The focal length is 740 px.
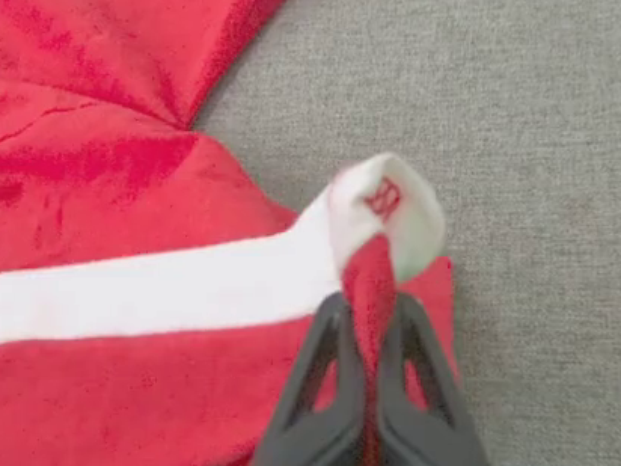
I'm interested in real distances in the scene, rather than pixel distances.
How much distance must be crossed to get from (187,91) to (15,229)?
0.07 metres

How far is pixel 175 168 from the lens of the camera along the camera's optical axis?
0.741 feet

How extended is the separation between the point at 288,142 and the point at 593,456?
130mm

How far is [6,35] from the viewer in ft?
0.95

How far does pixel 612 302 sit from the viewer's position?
0.607 ft

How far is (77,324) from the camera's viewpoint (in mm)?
142

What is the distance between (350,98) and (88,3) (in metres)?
0.11

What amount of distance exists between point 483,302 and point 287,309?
8.6 centimetres

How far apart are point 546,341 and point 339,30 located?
132 mm

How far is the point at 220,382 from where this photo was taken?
0.437 feet

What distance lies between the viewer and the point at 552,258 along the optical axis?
195 mm

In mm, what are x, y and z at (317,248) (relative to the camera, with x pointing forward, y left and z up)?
(124, -1, -3)

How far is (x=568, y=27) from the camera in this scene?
229 millimetres

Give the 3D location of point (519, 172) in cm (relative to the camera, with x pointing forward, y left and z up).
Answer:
(20.9, -6.0, 1.7)

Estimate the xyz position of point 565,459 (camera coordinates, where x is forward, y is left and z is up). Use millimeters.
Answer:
(174, -61, -54)

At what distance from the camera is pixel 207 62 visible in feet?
0.85

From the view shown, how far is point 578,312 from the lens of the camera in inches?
7.36

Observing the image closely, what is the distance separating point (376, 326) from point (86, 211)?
158 mm
